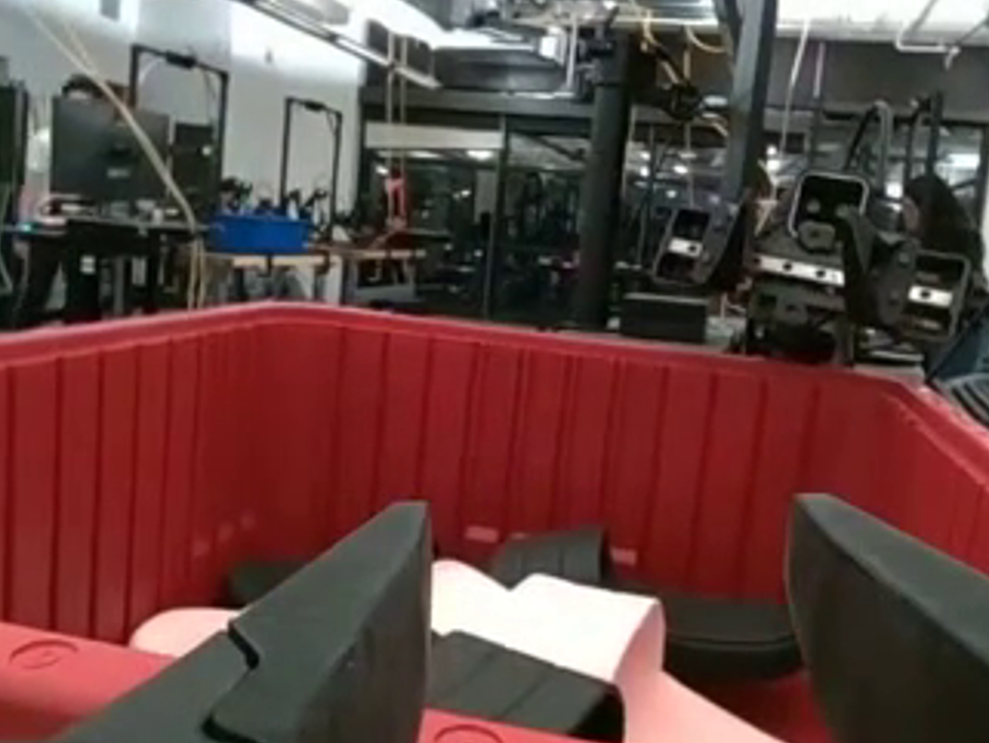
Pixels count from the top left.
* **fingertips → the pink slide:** 38.8 cm
